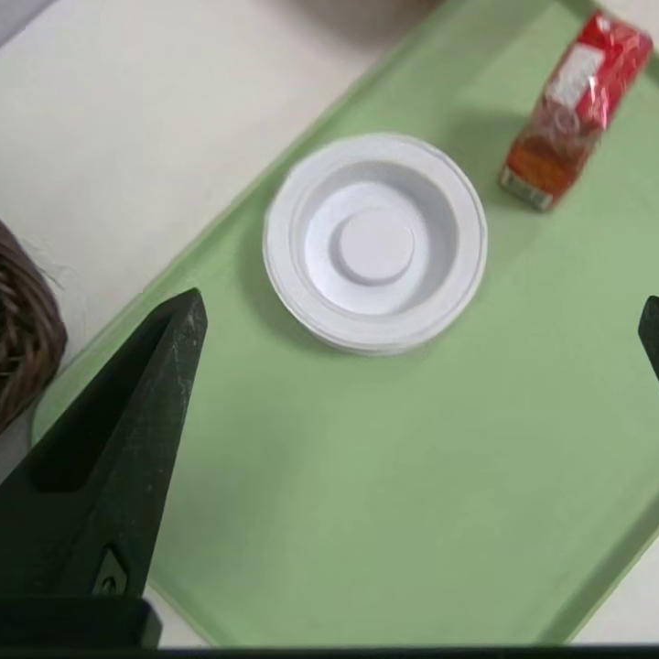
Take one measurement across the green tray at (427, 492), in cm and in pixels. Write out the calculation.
Actual span ~ 27.5 cm
Opposite edges: (267, 173), (646, 544)
Span in the image = sqrt((646 - 267)**2 + (544 - 173)**2) = 530 px
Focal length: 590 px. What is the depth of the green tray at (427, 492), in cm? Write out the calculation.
Depth = focal length * actual span / span in the image = 590 * 27.5 / 530 = 30.6 cm
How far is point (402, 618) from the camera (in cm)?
28.8
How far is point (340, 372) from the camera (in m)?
0.306
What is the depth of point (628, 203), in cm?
32.2
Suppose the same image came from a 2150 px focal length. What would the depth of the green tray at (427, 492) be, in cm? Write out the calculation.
Depth = focal length * actual span / span in the image = 2150 * 27.5 / 530 = 111.6 cm
